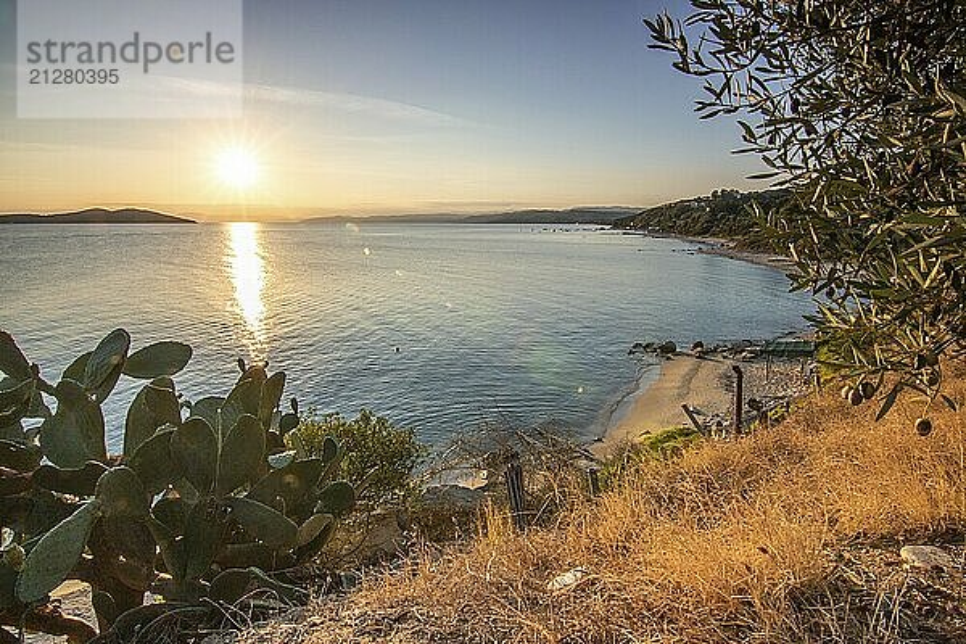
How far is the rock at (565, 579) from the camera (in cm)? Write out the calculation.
Edge pixels: (547, 588), (588, 571)
Actual size ≈ 21.8 cm
Size in the image = √((588 − 547)² + (588 − 571)²) = 44 px
Focal length ≈ 700 px
Distance from the camera = focal length × actual size ÷ size in the image = 700 × 21.8 ÷ 44 = 346.8 cm
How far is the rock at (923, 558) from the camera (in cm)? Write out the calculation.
Edge pixels: (900, 557), (952, 557)
Actual size ≈ 23.3 cm
Size in the image = 952 − 900 = 52 px
Distance from the camera = focal length × actual size ÷ size in the image = 700 × 23.3 ÷ 52 = 313.7 cm
